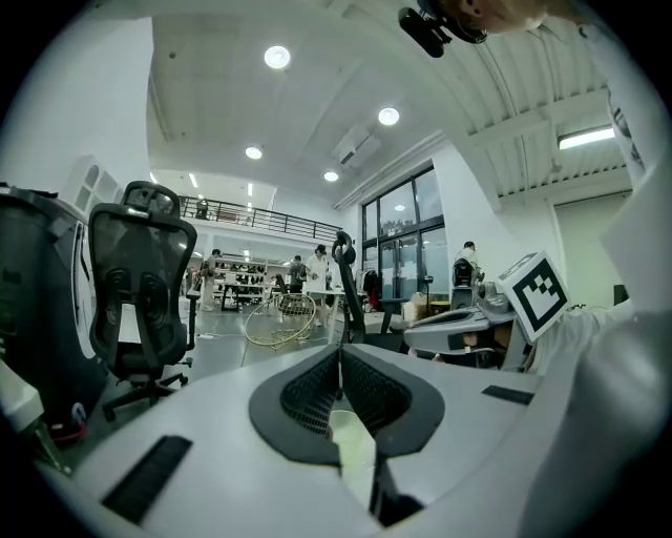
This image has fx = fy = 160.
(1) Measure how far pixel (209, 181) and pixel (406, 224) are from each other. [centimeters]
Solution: 701.2 centimeters
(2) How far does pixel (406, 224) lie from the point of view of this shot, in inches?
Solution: 181.8 inches
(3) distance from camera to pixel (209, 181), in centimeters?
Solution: 437.0 centimeters
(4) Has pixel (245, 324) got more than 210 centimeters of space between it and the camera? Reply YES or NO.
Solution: YES
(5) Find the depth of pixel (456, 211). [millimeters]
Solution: 2989 millimeters
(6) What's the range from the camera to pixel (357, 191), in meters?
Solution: 5.623 meters
